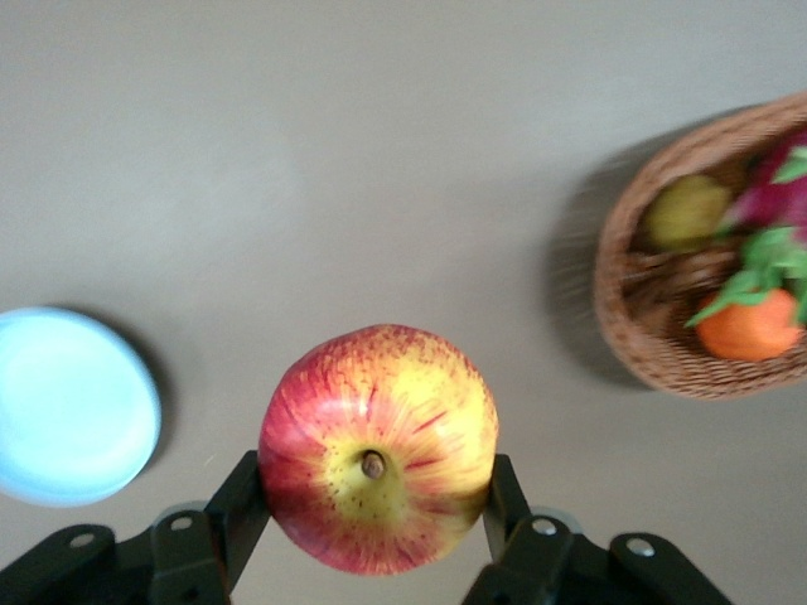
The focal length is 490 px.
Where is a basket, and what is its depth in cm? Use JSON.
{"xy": [665, 356], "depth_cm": 44.5}
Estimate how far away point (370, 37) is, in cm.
42.1
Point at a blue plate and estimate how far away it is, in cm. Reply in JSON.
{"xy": [80, 400], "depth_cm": 48.3}
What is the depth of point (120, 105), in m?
0.428
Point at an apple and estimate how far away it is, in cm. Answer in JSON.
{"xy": [380, 429], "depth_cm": 12.7}
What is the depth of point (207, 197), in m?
0.448
